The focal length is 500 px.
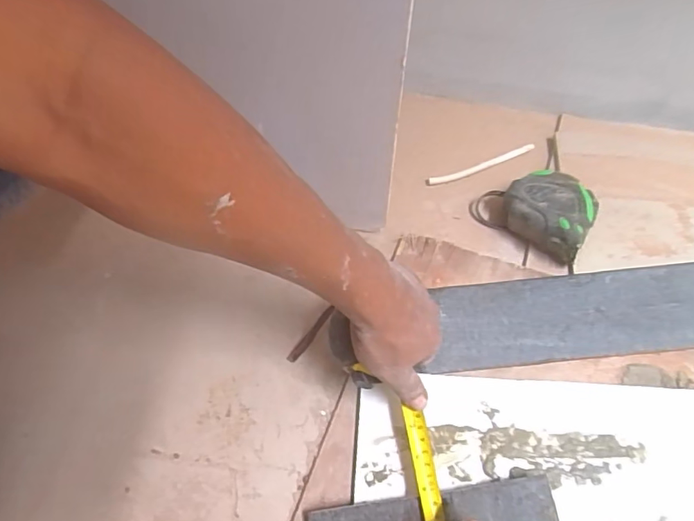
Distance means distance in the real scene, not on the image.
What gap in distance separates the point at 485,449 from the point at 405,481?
0.077m

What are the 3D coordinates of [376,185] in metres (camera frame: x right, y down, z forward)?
(0.030, -0.077, 0.508)

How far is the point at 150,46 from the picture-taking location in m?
0.217

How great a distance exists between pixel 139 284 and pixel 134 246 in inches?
1.79

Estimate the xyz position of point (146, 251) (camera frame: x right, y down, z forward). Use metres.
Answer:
(-0.225, -0.010, 0.558)

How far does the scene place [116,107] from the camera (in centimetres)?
21.4

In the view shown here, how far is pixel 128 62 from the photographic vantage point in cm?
21.0

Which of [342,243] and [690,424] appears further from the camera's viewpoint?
[690,424]

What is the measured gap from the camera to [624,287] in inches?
19.77

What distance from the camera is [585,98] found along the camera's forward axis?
60.0cm

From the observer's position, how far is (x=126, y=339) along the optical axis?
522 mm

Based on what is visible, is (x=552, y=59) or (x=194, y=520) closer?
(x=194, y=520)

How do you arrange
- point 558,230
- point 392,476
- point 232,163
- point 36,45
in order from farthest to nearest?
point 558,230
point 392,476
point 232,163
point 36,45

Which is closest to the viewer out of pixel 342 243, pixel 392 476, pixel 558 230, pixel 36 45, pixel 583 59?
pixel 36 45

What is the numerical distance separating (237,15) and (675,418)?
0.548 metres

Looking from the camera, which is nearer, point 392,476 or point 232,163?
point 232,163

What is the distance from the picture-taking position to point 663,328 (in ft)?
1.588

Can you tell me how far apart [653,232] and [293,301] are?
0.396 metres

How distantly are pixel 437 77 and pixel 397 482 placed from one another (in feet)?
1.530

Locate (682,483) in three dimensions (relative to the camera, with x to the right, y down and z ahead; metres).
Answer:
(0.285, 0.190, 0.423)

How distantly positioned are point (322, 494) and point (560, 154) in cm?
46.2

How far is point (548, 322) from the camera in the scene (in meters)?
0.493

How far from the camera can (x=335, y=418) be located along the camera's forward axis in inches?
18.57
